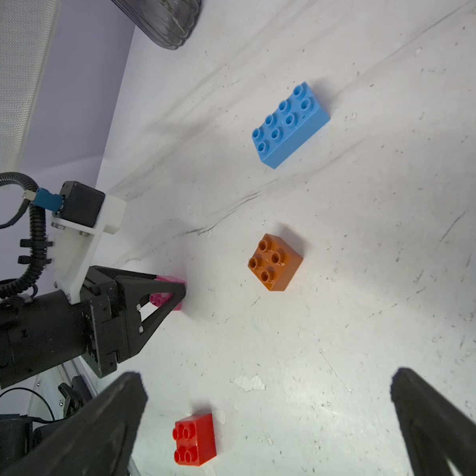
To point right at the blue brick at x=288, y=127, the image-frame shift for the gripper is up.
With respect to the fingers, the blue brick at x=288, y=127 is located on the right.
The blue brick at x=288, y=127 is at a depth of 22.3 centimetres.
The remaining forward travel before the fingers are even with the orange brick at x=275, y=261 is 11.4 centimetres.
The off-center distance of the orange brick at x=275, y=261 from the gripper centerline is 0.7 centimetres to the right.
